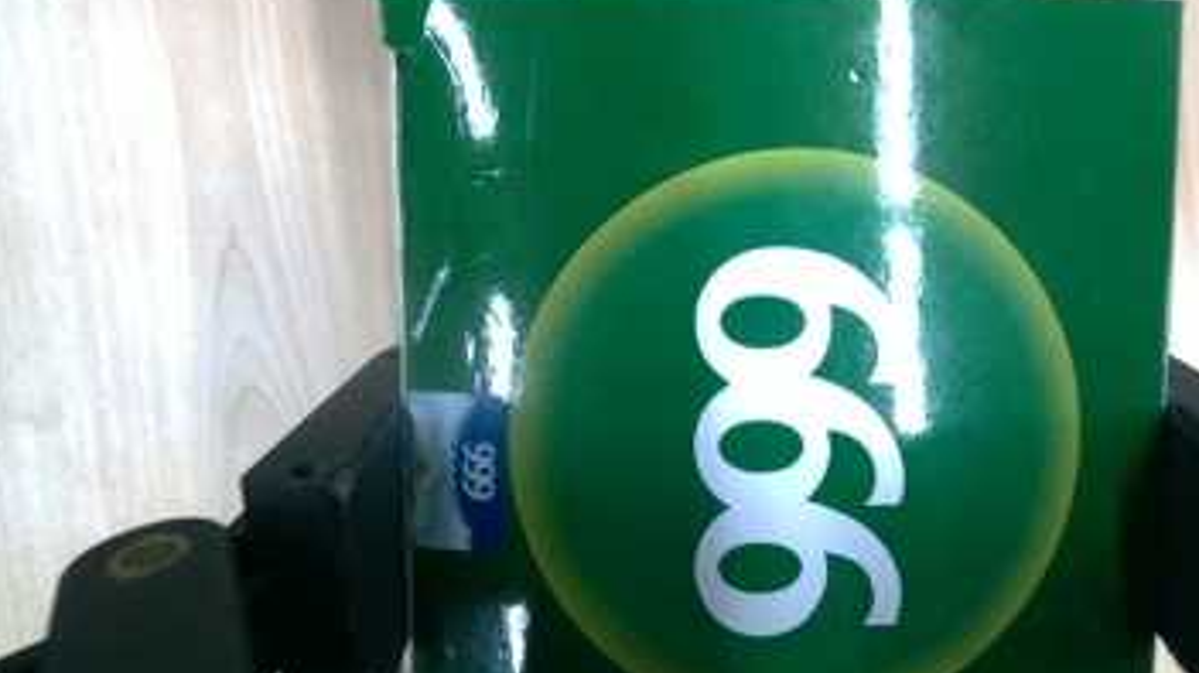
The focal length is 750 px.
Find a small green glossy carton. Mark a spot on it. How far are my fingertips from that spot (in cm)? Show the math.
Where the fingertips would meet: pixel (761, 374), depth ~ 11.2 cm
Small green glossy carton: pixel (787, 203), depth ~ 7.3 cm
Ahead = object depth - fingertip depth = 7.3 - 11.2 = -3.9 cm
Right of the fingertips ~ 0.0 cm
Down from the fingertips ~ -1.9 cm
Total distance = sqrt(ahead**2 + right**2 + down**2) = sqrt((-3.9)**2 + 0.0**2 + (-1.9)**2) = 4.3 cm
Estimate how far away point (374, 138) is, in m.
0.233
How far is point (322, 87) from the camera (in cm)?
23.1
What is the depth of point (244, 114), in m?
0.228
